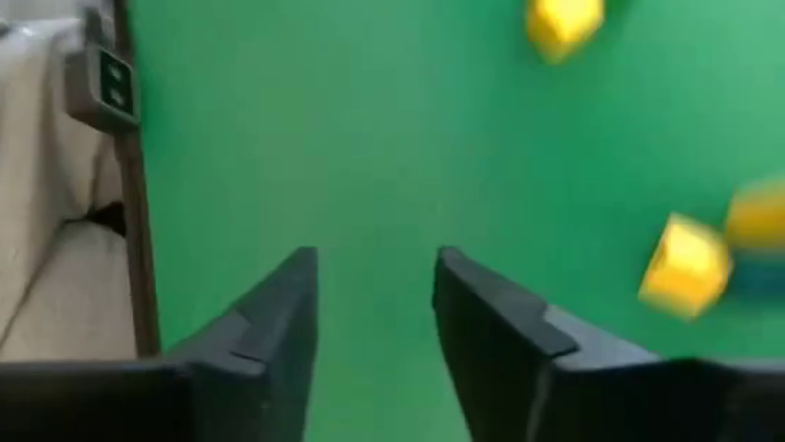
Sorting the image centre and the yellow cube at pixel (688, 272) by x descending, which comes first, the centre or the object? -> the object
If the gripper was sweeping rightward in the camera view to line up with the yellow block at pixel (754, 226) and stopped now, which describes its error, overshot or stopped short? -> stopped short
